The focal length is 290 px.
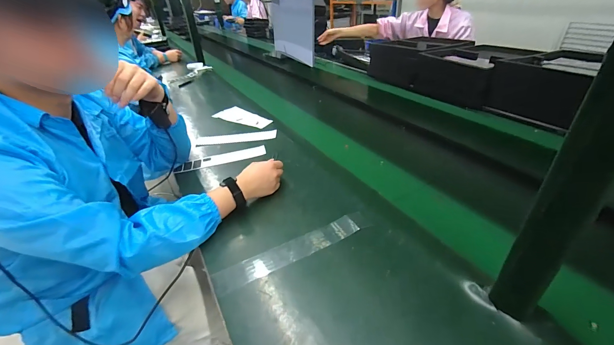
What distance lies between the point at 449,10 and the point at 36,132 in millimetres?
1815

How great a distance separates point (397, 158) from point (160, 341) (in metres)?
0.80

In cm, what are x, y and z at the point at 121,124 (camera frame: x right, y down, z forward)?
(-46.7, -12.0, 72.6)

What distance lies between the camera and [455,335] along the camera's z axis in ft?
1.30

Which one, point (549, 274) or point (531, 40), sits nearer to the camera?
point (549, 274)

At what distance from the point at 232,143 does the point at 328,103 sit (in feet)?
1.53

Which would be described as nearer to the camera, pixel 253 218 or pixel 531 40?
pixel 253 218

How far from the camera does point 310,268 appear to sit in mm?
509

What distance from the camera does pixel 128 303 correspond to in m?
0.64

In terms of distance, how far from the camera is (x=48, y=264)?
572 millimetres

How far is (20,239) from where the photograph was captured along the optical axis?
44.9 centimetres

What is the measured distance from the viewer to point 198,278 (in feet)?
2.27

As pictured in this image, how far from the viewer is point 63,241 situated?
0.46 metres

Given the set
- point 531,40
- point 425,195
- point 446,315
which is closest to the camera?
point 446,315

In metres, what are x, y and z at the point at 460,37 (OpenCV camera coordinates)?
(0.821, -0.725, 1.545)

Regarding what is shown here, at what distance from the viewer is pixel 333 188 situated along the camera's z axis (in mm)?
689

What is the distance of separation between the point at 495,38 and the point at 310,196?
138.3 centimetres

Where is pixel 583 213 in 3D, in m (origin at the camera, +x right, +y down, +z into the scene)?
(0.278, 0.041, 0.290)

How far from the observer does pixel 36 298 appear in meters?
0.58

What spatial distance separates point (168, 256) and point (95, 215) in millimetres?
142

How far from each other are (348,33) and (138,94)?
1498 millimetres

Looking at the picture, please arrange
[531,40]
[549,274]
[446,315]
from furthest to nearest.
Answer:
1. [531,40]
2. [446,315]
3. [549,274]

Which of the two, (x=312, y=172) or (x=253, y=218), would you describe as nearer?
(x=253, y=218)
